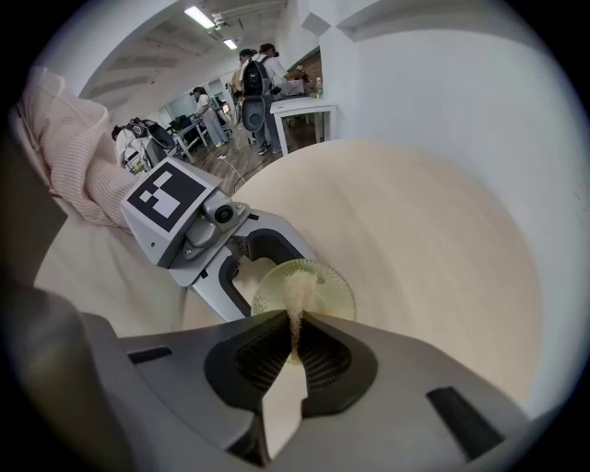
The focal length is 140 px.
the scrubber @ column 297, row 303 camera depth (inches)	4.2
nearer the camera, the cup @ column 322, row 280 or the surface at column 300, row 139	cup @ column 322, row 280
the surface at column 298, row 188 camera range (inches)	11.8
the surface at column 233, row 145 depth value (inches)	96.9
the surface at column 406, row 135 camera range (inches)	22.1
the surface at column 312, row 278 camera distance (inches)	4.6
